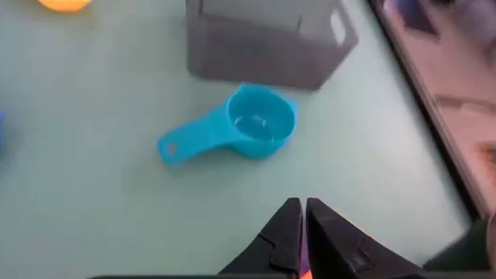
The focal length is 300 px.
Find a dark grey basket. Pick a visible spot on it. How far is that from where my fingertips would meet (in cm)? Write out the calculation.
Where the fingertips would meet: pixel (308, 215), depth ≈ 10.9 cm
Dark grey basket: pixel (264, 37), depth ≈ 30.1 cm
Ahead = object depth − fingertip depth = 30.1 − 10.9 = 19.2 cm
Right of the fingertips ≈ -2.6 cm
Down from the fingertips ≈ -14.7 cm
Total distance = √(ahead² + right² + down²) = √(19.2² + (-2.6)² + (-14.7)²) = 24.3 cm
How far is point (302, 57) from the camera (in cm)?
33.3
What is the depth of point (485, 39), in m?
2.742
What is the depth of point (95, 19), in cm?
33.7
